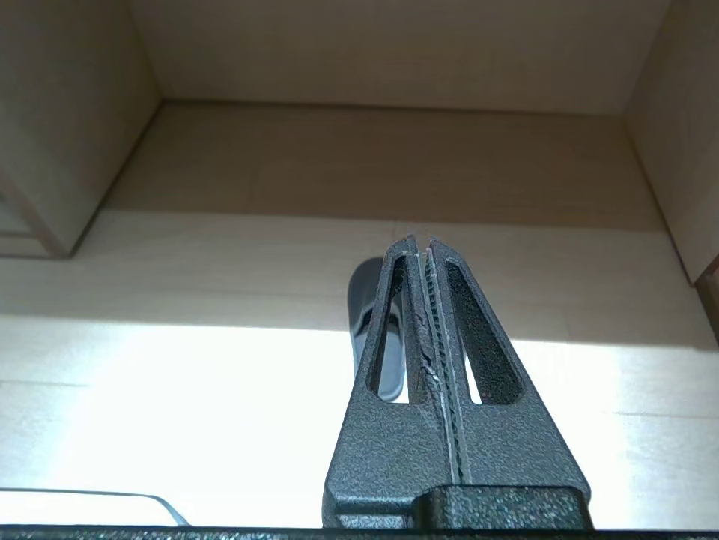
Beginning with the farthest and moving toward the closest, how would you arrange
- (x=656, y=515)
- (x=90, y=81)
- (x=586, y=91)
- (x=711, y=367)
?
(x=586, y=91) → (x=90, y=81) → (x=711, y=367) → (x=656, y=515)

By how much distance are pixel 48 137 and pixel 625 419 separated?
3.516 ft

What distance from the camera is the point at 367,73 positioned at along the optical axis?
1.16m

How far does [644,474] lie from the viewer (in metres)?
0.67

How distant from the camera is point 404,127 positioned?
45.79 inches

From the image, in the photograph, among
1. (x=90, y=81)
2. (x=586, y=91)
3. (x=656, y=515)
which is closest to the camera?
(x=656, y=515)

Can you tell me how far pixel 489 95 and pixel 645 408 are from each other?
787mm

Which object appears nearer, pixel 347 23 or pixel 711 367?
pixel 711 367

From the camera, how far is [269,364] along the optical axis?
80.2 centimetres

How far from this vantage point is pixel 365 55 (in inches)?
44.12

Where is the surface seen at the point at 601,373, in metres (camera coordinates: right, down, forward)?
(0.394, 0.168, 0.761)

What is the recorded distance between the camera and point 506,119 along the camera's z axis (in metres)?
1.17

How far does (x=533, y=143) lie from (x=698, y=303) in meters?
0.50

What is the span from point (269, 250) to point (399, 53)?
1.813 ft

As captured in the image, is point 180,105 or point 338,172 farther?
point 180,105

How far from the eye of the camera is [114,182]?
3.562ft

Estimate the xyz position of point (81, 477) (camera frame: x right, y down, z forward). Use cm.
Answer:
(-39.5, 29.5, 70.5)

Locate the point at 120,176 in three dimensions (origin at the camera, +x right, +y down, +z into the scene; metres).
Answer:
(-0.526, -0.207, 1.096)

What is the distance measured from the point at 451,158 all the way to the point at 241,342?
0.61 meters

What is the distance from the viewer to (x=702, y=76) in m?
0.83

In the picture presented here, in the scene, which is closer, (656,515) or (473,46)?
(656,515)

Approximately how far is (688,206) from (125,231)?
1.09 m

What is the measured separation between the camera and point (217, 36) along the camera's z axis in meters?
1.13
